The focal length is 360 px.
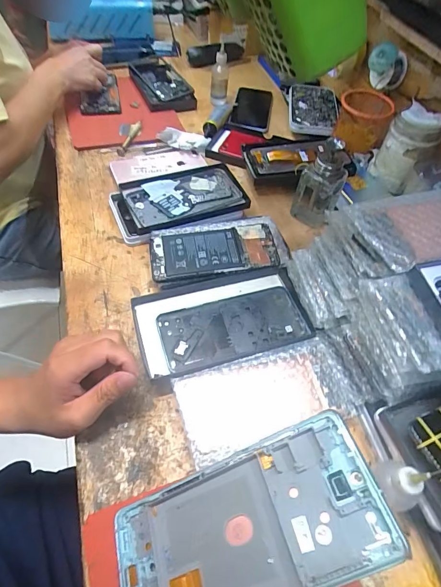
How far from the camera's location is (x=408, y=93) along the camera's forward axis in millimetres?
557

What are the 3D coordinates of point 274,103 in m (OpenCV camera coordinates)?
(0.109, -0.382, 0.716)

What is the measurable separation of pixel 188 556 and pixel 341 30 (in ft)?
1.289

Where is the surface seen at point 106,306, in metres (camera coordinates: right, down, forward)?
(-0.138, 0.016, 0.433)

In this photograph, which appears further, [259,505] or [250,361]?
[250,361]

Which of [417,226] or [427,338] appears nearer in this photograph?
[427,338]

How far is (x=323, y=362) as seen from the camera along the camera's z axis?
38.7 cm

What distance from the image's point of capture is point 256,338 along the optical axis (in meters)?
0.401

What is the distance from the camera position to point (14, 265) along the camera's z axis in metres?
0.692

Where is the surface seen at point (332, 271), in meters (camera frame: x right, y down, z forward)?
(0.122, -0.024, 0.388)

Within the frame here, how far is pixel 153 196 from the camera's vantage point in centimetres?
51.4

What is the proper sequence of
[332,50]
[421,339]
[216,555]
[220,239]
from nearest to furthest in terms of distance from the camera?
[216,555], [421,339], [332,50], [220,239]

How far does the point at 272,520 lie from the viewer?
195mm

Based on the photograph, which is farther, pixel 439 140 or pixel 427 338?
pixel 439 140

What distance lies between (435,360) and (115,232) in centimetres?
41.0

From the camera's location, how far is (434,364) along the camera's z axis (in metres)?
0.269

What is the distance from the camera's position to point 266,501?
0.658ft

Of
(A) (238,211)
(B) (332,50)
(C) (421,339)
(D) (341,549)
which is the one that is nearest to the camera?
(D) (341,549)

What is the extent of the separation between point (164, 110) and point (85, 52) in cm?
16.1

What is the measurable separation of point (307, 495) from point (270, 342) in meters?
0.213

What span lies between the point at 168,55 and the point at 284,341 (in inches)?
27.97

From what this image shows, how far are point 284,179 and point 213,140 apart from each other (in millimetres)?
166

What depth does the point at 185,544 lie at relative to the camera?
0.210 m
